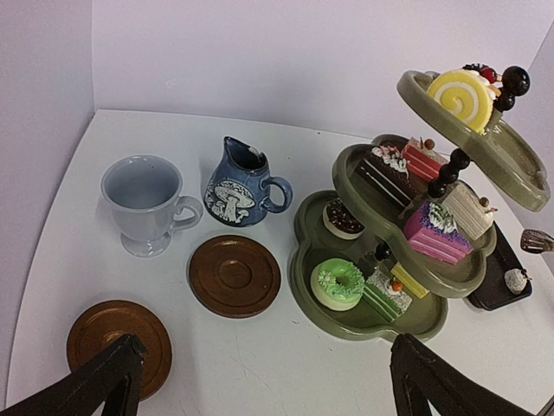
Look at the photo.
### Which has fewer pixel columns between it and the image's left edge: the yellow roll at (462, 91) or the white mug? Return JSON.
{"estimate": "the white mug"}

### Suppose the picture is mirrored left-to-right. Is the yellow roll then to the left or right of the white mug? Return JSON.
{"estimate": "left"}

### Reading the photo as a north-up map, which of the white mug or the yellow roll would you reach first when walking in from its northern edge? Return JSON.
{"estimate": "the yellow roll"}

